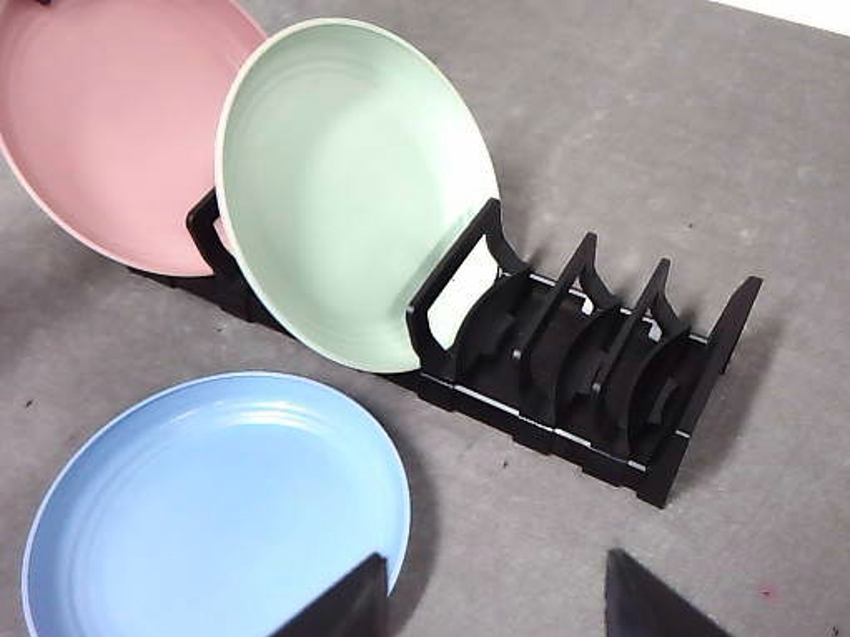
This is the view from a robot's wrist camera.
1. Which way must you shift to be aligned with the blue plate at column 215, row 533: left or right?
left
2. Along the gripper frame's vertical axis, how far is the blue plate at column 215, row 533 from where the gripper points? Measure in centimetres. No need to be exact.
down: 15 centimetres
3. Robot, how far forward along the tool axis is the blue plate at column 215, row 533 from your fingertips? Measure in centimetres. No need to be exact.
26 centimetres
